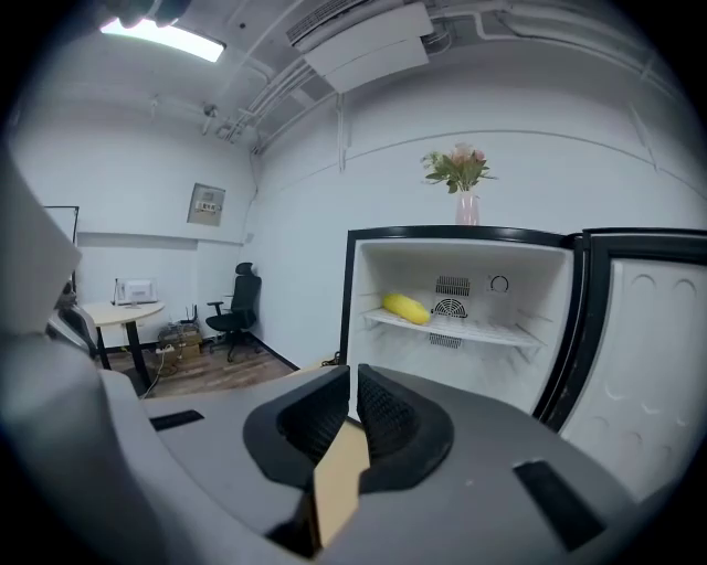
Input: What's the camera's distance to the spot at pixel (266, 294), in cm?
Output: 200 centimeters
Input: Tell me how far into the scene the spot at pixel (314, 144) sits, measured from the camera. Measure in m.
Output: 1.56 meters
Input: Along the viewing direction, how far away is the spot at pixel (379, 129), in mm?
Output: 1122 millimeters
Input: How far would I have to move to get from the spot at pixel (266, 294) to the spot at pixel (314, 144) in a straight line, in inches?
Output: 75 inches
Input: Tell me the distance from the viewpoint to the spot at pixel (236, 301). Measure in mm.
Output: 2049 millimeters
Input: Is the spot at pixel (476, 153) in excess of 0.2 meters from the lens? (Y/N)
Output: Y
